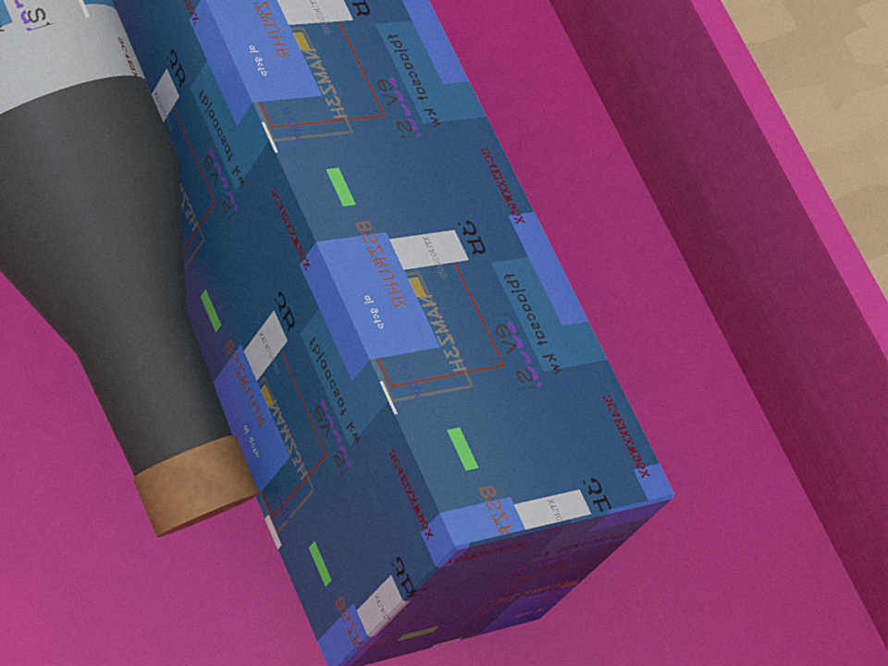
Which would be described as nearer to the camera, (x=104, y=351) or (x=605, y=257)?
(x=104, y=351)

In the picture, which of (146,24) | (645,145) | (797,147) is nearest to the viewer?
(797,147)

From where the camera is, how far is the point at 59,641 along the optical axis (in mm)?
668

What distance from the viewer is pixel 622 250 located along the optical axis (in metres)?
0.715

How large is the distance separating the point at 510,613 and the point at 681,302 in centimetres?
11.7

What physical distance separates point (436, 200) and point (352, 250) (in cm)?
3.4

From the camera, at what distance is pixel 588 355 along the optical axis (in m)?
0.628

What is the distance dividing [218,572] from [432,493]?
117 mm

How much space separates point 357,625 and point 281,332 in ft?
0.260

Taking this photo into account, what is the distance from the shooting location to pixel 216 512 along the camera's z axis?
643mm

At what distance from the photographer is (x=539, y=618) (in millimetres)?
669

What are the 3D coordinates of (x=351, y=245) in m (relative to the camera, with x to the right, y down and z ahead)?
(-0.024, -0.022, 0.611)

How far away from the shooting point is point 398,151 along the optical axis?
636 mm

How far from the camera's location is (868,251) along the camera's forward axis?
0.718 metres

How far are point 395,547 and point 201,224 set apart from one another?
0.114 metres

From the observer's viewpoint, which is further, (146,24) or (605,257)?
(605,257)

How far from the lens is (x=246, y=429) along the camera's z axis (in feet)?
2.125

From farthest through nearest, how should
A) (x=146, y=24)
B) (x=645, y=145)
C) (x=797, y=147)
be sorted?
(x=645, y=145)
(x=146, y=24)
(x=797, y=147)

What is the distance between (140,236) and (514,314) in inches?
3.97

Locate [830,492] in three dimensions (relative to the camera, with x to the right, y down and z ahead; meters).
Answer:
(0.108, 0.044, 0.662)

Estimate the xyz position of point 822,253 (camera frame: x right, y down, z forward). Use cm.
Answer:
(9.4, -2.0, 59.1)

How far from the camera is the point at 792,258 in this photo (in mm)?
615
